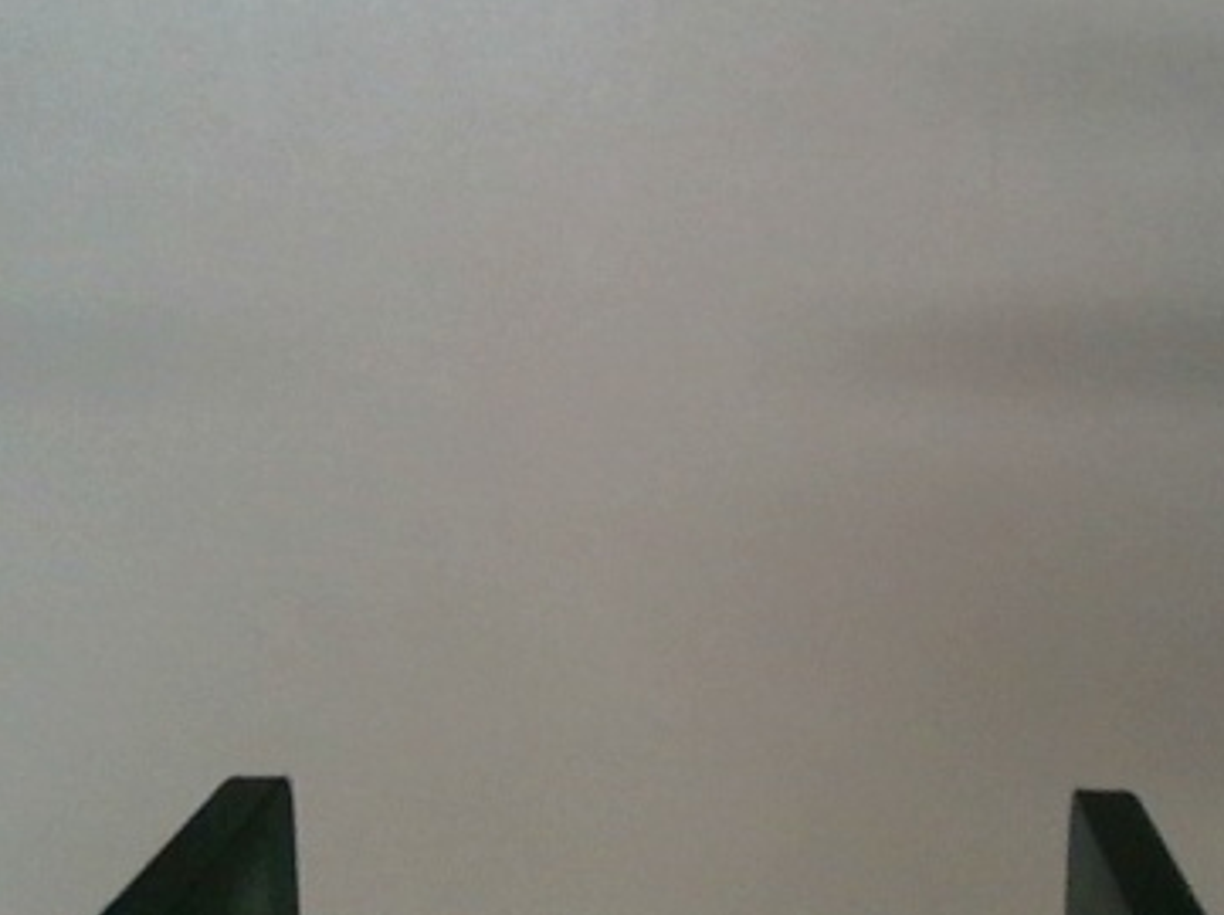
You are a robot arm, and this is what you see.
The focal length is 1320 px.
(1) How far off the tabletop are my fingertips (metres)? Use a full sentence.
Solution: The fingertips are 0.328 m off the tabletop.
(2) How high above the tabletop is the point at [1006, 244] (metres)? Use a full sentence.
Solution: The point at [1006, 244] is 0.000 m above the tabletop.
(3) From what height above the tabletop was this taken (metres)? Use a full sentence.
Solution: The camera is 0.468 m above the tabletop.
